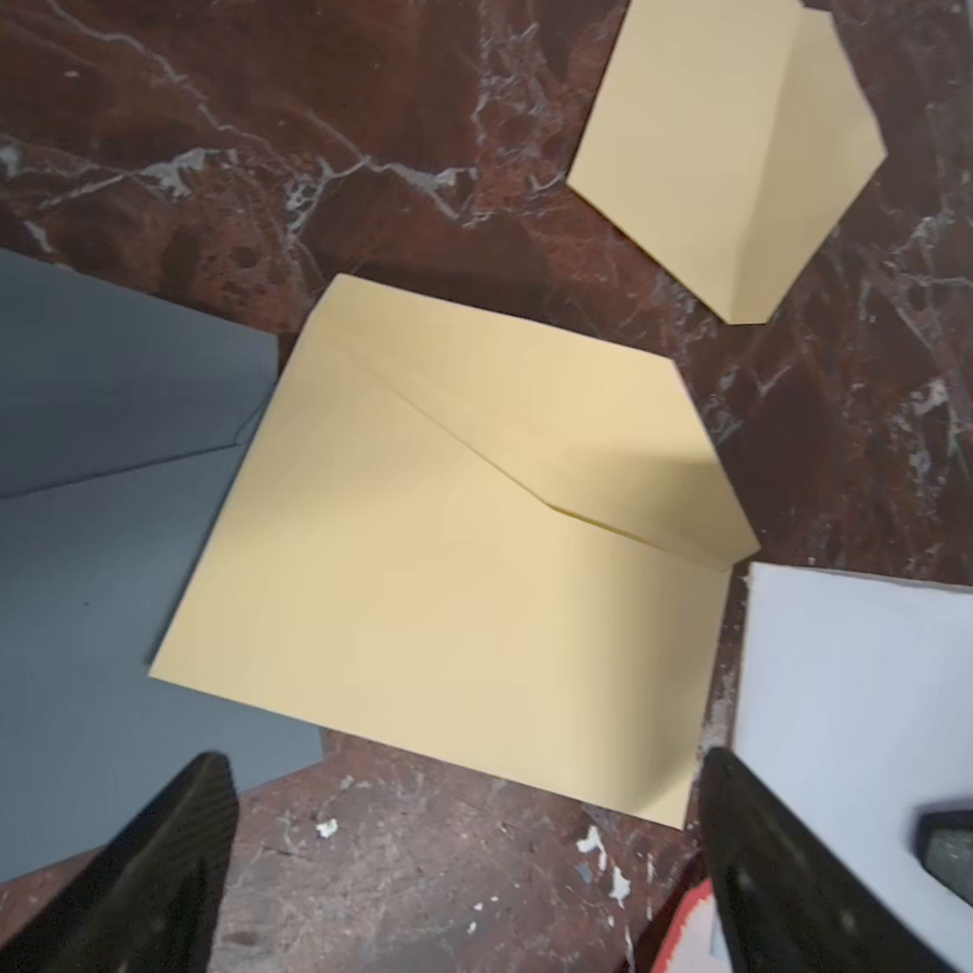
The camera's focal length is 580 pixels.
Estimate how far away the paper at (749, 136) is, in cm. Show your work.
Real size ≈ 14.1 cm
Endpoints: (616, 41), (846, 206)
Size in the image = √((846 − 616)² + (206 − 41)²) = 283 px
Distance = focal length × real size ÷ size in the image = 580 × 14.1 ÷ 283 = 28.9 cm
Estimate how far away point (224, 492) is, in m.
0.172
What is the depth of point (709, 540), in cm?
26.6
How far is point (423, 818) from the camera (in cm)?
19.3
